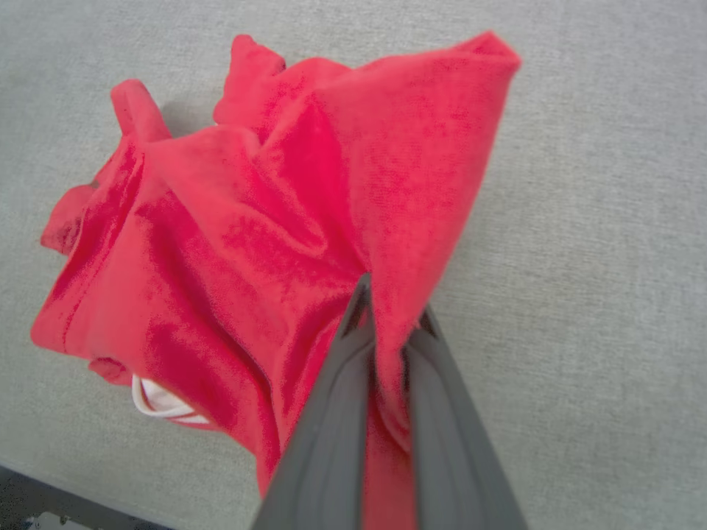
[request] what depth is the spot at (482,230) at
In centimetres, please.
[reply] 18.1 centimetres
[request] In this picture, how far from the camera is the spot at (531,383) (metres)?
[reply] 0.166 metres
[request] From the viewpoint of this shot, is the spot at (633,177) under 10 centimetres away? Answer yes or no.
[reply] no
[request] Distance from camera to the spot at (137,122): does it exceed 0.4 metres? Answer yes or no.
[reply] no
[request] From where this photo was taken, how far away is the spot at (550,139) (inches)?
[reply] 7.3 inches
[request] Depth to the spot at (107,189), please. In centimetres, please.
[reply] 18.5 centimetres
